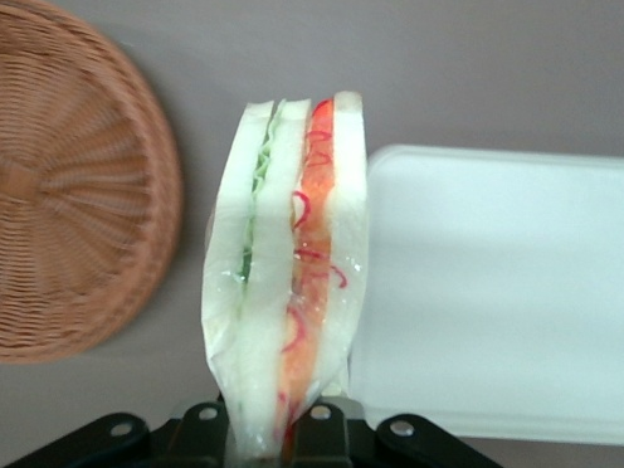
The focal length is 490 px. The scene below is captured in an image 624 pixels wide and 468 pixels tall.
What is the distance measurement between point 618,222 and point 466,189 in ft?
0.462

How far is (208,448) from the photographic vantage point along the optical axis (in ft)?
0.340

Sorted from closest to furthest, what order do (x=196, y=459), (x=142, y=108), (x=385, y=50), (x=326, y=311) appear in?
1. (x=196, y=459)
2. (x=326, y=311)
3. (x=142, y=108)
4. (x=385, y=50)

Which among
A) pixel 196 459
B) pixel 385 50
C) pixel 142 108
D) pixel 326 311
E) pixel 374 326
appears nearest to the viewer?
pixel 196 459

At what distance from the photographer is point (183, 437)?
10.9 centimetres

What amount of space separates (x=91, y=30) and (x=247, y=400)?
0.331 metres

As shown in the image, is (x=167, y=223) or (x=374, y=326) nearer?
(x=167, y=223)

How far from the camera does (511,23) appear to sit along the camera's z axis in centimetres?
40.2

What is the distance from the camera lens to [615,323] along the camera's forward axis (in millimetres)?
448

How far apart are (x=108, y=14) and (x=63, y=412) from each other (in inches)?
14.48

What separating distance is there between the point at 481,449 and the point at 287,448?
0.429m

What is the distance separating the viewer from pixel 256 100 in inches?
16.34

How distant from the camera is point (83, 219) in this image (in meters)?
0.422

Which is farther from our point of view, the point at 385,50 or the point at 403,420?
the point at 385,50

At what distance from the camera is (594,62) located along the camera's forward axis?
1.336ft

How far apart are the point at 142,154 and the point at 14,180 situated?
11.5 cm

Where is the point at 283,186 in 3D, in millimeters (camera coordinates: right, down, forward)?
(-9, -15, 151)

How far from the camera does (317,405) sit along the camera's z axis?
0.396 feet

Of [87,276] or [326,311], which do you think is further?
[87,276]

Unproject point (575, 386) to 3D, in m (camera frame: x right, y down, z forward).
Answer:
(0.248, 0.144, 0.460)

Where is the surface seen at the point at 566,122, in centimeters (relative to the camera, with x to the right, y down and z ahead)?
(22.1, -9.7, 41.7)

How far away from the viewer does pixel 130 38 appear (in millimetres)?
406

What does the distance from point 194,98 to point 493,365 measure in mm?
363
